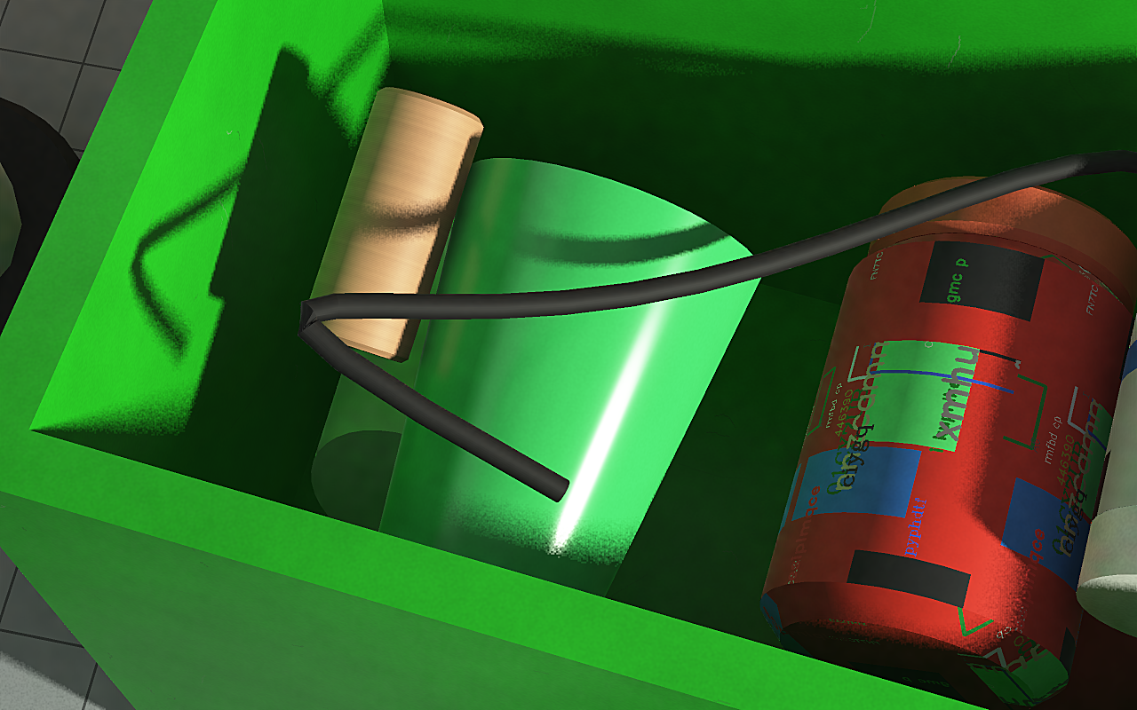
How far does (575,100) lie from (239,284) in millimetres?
123

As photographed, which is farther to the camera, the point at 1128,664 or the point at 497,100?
the point at 497,100

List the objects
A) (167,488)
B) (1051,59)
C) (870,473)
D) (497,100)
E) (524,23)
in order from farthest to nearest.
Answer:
(497,100) → (524,23) → (1051,59) → (870,473) → (167,488)

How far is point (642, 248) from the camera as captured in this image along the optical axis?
43.3cm

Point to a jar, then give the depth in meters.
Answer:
(959,450), 0.427 meters

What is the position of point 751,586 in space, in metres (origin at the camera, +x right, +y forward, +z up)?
(0.053, 0.593, -0.068)

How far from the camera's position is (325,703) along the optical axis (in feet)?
1.518

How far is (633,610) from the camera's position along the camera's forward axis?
366 mm

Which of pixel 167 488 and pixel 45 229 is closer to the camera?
pixel 167 488

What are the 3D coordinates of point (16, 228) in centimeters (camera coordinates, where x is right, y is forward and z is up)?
(-16.4, 60.1, 3.8)

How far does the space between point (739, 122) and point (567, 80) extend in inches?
1.92

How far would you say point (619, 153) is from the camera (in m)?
0.584

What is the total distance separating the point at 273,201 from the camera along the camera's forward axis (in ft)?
1.631

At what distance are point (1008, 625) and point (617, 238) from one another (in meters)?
0.114

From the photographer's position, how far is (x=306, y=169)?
1.701 ft

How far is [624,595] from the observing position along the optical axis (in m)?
0.592

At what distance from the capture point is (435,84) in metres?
0.579

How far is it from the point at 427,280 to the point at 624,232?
4.8 centimetres

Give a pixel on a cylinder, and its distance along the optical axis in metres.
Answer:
(397, 212), 0.443 metres
